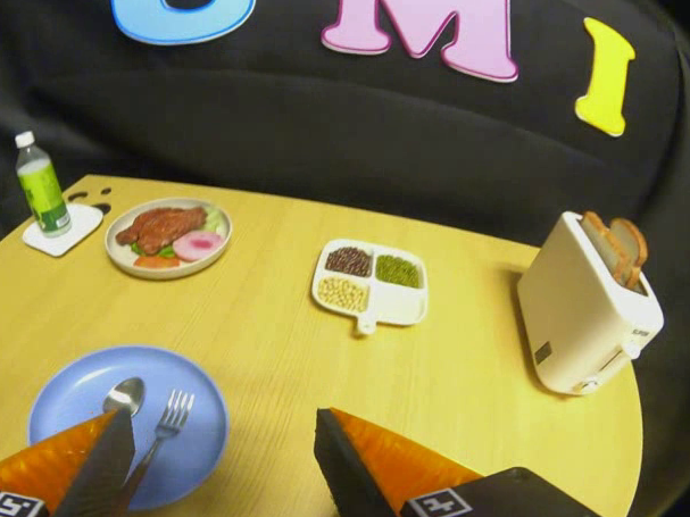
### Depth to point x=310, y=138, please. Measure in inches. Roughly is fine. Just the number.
26

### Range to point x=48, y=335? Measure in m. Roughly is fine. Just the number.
0.34

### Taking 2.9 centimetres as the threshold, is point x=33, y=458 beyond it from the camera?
Yes.

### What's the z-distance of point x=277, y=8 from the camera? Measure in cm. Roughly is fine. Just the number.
49

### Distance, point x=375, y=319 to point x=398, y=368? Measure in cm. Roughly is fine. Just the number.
7

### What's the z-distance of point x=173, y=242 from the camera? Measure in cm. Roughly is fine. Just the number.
52

